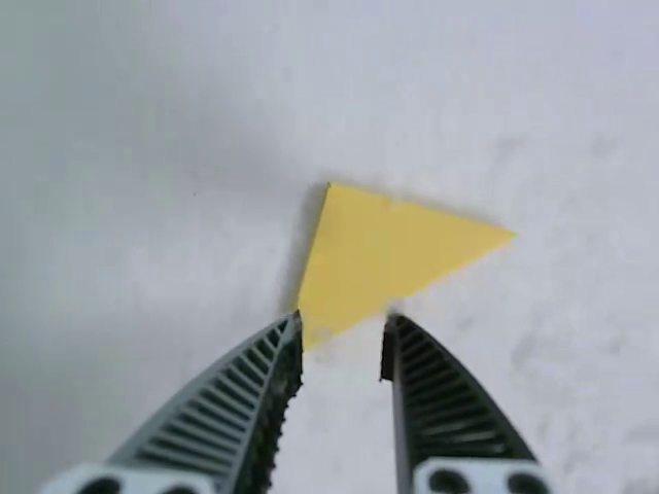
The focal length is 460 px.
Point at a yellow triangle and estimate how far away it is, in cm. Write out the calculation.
Pixel: (381, 247)
Endpoints: (354, 189), (410, 294)
Span in the image = sqrt((410 - 354)**2 + (294 - 189)**2) = 119 px
True span ~ 4.5 cm
Distance from the camera = focal length * true span / span in the image = 460 * 4.5 / 119 = 17.4 cm
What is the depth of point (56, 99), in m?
0.170
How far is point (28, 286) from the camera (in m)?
0.179
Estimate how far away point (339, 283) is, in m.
0.176
